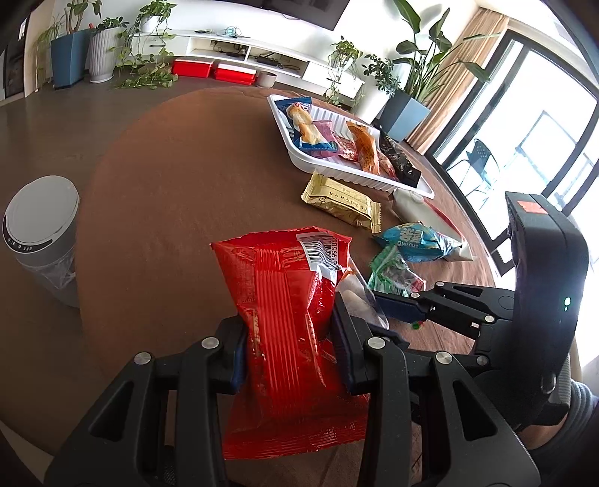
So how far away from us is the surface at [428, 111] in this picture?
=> 86.3 in.
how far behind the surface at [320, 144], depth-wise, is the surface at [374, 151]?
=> 2.0 in.
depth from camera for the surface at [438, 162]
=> 110.1 in.
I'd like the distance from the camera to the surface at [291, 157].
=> 11.6 in.
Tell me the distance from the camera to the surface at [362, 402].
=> 2.9 in.
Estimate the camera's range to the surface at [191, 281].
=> 6.6 in.
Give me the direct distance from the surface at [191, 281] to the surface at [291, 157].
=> 8.1 in.
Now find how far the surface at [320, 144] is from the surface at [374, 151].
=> 4.6 in.
